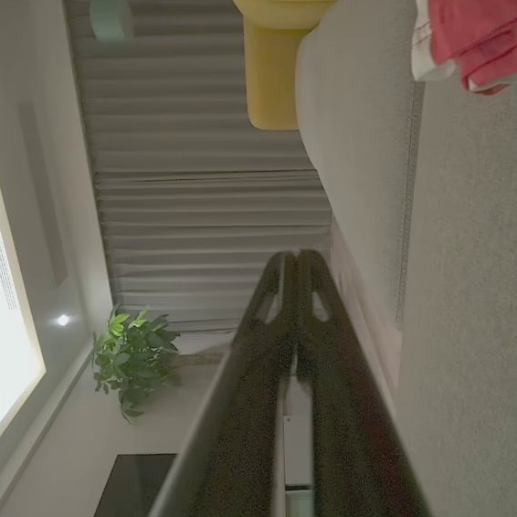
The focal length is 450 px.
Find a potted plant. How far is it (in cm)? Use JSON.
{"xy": [134, 351], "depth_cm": 335.2}
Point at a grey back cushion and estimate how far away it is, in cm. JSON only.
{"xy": [358, 93], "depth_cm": 69.1}
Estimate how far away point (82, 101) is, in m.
3.555
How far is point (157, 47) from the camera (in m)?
3.468
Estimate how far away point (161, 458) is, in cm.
279.9
